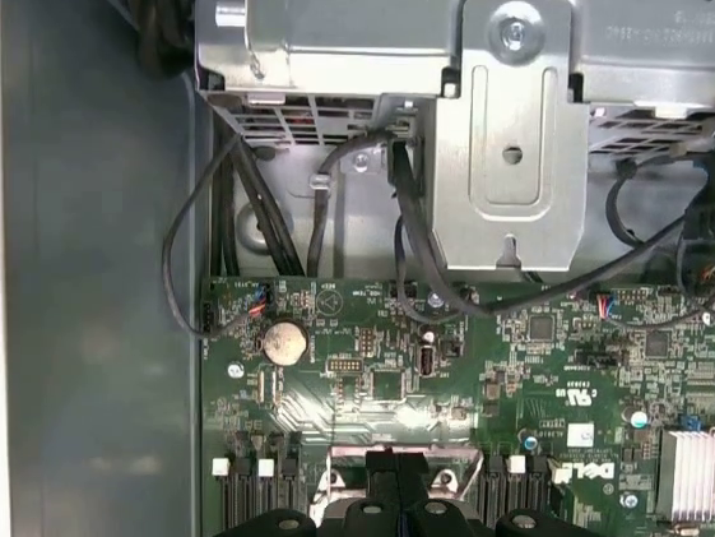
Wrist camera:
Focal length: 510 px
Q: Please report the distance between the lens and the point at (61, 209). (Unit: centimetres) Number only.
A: 12.0
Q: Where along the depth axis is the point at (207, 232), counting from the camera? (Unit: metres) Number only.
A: 0.250
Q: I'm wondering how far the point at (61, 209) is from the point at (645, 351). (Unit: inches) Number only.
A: 9.9
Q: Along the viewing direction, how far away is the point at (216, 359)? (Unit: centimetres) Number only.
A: 24.1
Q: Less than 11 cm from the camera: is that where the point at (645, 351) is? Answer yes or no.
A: no
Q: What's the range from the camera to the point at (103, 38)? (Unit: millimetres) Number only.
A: 145
